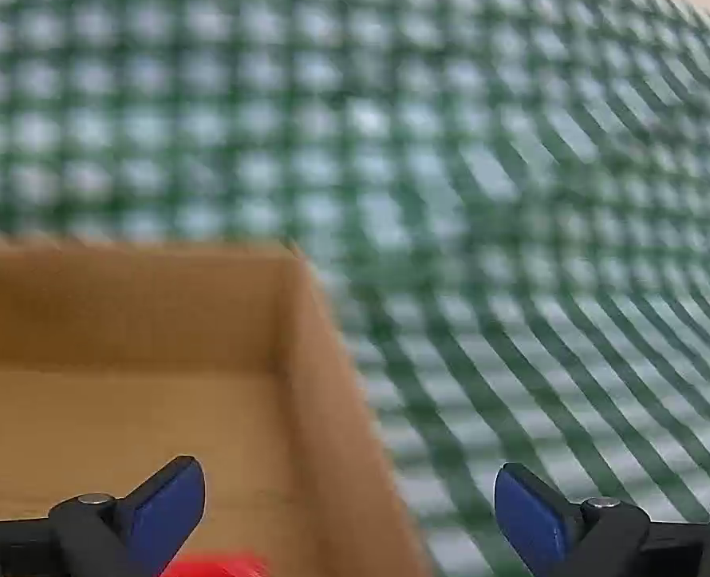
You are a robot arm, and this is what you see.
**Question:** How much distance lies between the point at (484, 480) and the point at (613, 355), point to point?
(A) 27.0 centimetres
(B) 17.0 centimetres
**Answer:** A

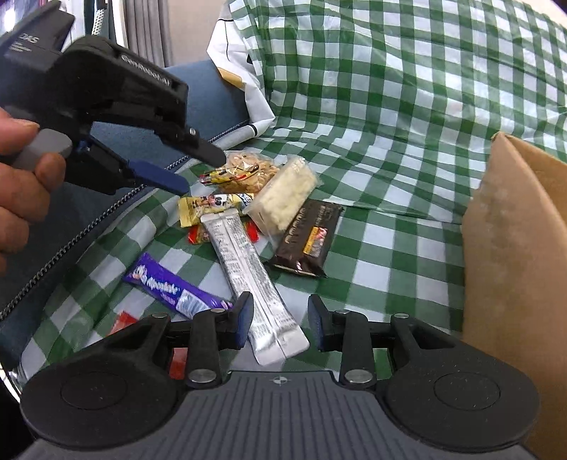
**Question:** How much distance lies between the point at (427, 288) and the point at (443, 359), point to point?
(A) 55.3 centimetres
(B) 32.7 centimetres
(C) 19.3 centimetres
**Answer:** C

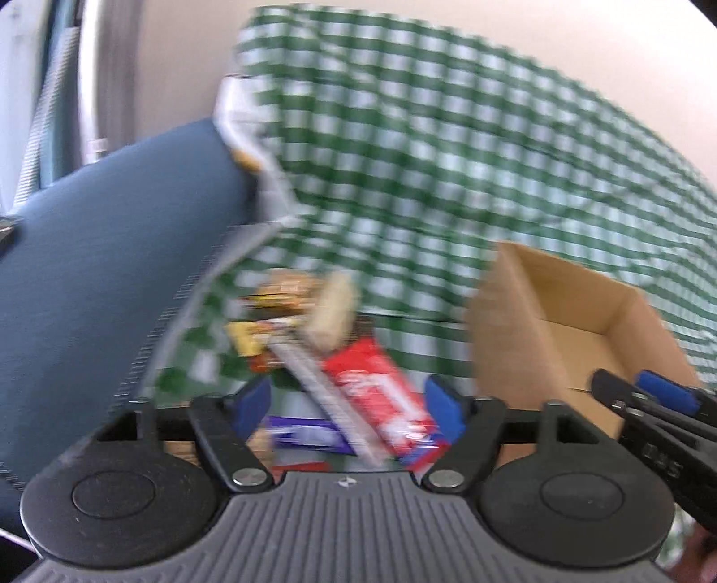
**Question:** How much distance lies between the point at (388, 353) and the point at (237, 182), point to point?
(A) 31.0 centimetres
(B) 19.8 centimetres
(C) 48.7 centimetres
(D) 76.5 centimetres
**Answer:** A

